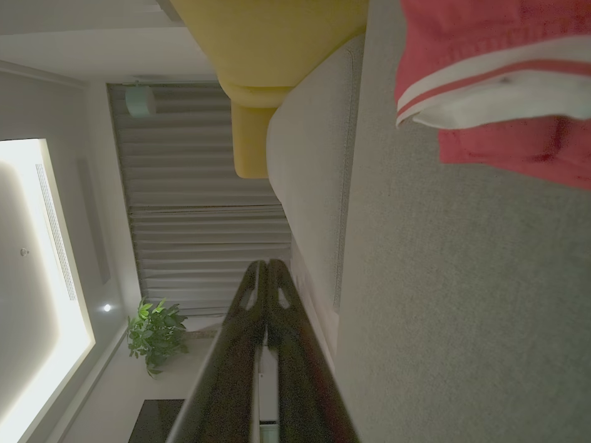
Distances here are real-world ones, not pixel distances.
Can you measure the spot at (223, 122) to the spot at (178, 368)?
283 cm
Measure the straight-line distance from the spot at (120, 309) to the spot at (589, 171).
463 cm
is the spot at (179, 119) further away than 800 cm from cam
no
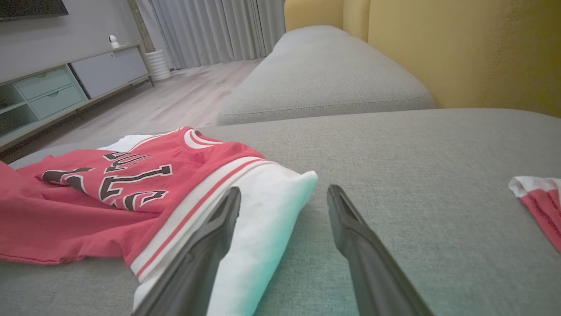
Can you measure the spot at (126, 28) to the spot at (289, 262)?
364 cm
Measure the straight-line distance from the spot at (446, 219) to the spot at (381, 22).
119 cm
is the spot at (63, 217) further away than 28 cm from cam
no
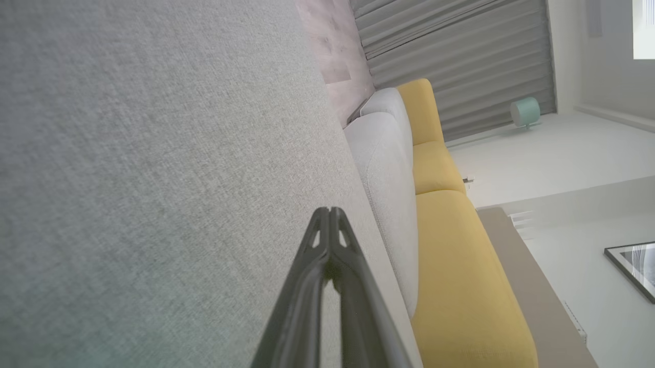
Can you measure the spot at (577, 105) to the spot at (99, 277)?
427 cm
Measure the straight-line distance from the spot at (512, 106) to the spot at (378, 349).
361 cm
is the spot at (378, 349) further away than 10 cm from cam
no
